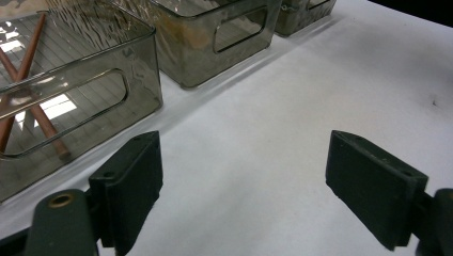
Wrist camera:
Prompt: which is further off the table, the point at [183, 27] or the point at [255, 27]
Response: It's the point at [183, 27].

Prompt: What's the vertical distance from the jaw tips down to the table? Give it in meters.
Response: The drop is 0.072 metres.

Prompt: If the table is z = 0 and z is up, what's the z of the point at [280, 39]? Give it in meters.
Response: It's 0.000 metres up.

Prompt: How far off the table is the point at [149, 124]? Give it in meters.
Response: It's 0.000 metres up.

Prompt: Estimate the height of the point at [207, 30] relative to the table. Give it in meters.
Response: Its height is 0.060 metres.

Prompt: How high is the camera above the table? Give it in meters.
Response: The camera is at 0.162 metres.

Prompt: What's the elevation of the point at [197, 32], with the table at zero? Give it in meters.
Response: It's 0.062 metres up.

